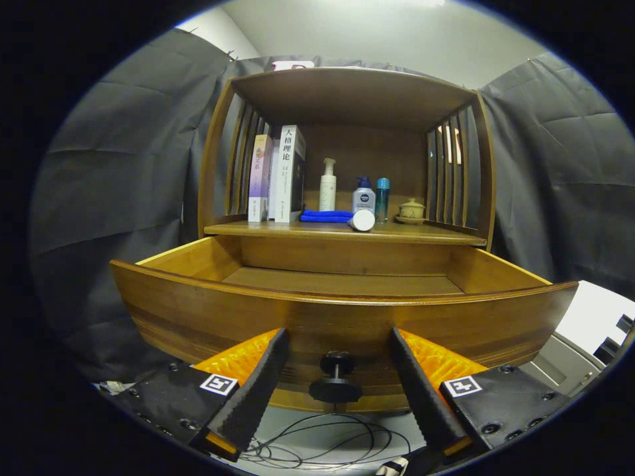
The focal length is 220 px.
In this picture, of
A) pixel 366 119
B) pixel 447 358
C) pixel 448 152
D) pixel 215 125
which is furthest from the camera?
pixel 366 119

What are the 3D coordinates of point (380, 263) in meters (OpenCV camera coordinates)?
(0.137, 0.064, 0.459)

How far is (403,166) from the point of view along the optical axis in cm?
64.1

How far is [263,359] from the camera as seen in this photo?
0.10 m

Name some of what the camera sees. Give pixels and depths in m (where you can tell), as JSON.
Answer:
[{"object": "round black drawer knob", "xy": [335, 380]}, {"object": "small lidded ceramic cup", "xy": [411, 211], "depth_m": 0.563}, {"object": "white pump bottle", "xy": [327, 185], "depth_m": 0.576}, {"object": "brown wooden bench", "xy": [340, 230], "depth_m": 0.379}]

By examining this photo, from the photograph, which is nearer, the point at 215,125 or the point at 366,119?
the point at 215,125

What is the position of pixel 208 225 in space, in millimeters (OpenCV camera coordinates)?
(-215, -31, 389)

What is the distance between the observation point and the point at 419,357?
0.09 metres

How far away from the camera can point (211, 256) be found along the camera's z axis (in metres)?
0.37

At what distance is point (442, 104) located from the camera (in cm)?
37.4

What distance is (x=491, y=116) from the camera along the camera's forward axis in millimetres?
852

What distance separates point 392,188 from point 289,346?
0.64 m

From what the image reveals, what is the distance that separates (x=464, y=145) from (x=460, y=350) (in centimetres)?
49.7

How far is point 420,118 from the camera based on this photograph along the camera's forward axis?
19.56 inches

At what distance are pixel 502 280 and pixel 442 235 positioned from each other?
0.519 ft

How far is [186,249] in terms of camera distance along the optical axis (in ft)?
0.96

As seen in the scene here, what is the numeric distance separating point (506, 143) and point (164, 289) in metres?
1.52

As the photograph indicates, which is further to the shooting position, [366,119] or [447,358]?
[366,119]
